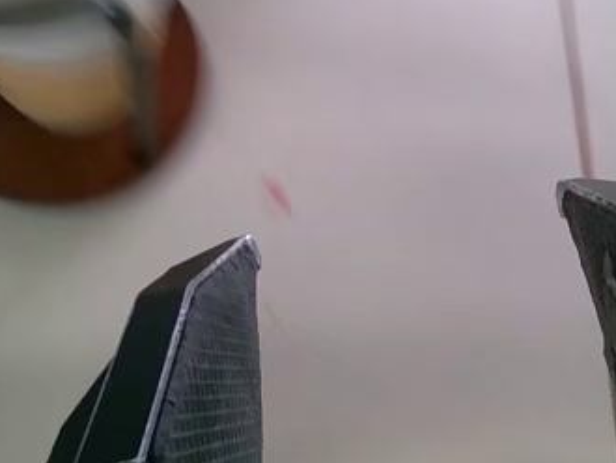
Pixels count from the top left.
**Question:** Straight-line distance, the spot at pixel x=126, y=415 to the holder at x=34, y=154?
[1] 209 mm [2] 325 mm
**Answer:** [1]

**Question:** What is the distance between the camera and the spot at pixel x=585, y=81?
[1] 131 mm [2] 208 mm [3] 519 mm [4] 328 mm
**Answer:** [4]

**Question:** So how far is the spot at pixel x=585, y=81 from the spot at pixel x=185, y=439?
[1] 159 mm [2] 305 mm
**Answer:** [2]

